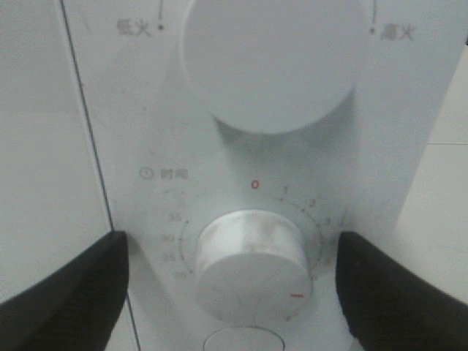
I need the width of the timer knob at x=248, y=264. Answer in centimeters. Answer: 3.4 centimetres
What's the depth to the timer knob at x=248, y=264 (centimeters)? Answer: 10.6 centimetres
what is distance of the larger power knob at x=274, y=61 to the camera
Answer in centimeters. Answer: 7.2 centimetres
